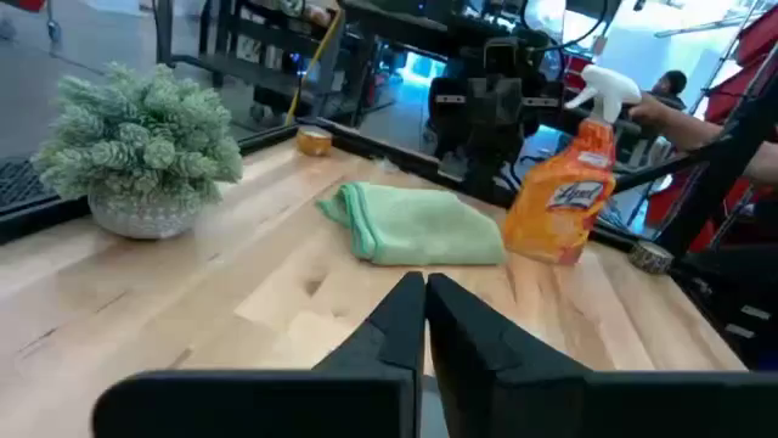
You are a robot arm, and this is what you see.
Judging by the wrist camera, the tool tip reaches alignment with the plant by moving up.
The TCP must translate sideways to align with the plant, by 19.8 cm left.
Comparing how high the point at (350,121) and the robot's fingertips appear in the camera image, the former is higher.
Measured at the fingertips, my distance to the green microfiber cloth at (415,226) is 36.5 cm.
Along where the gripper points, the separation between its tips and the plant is 19.6 cm.
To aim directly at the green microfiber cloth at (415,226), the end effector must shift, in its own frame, down.
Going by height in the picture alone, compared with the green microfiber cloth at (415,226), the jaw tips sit lower.
